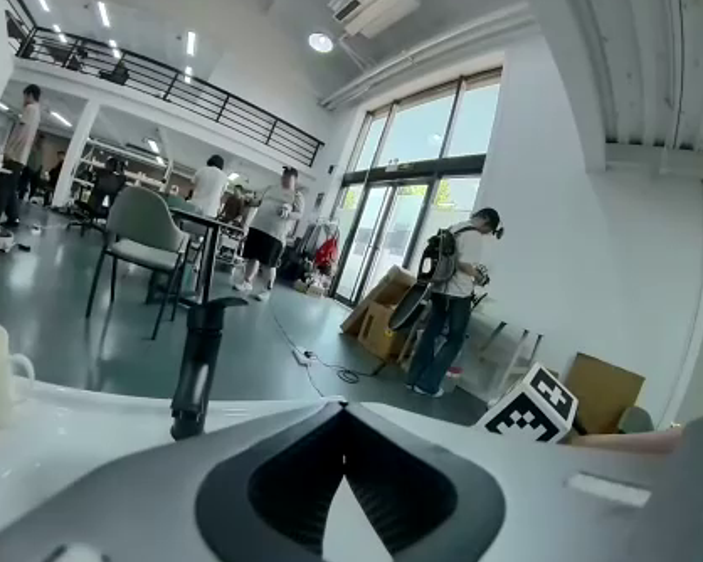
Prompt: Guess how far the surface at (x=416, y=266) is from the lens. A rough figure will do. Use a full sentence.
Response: In camera coordinates, the surface at (x=416, y=266) has a depth of 3.6 m.

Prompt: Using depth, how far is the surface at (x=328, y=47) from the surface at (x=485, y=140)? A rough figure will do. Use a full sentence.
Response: The 3D distance between the surface at (x=328, y=47) and the surface at (x=485, y=140) comes to 3.7 m.

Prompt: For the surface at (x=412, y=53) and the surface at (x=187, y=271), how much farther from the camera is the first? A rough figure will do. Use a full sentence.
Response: The front-to-back separation from the surface at (x=187, y=271) back to the surface at (x=412, y=53) is 1.4 m.

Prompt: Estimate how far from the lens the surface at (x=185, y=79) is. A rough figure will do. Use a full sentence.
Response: Measured from the camera, the surface at (x=185, y=79) is 4.1 m away.

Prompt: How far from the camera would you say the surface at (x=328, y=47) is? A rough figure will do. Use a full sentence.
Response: From the lens, the surface at (x=328, y=47) is about 4.0 m away.

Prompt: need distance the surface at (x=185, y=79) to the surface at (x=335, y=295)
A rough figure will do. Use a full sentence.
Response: The 3D distance between the surface at (x=185, y=79) and the surface at (x=335, y=295) comes to 6.0 m.

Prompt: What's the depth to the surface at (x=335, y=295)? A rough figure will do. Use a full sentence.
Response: The surface at (x=335, y=295) has a depth from the camera of 4.9 m.

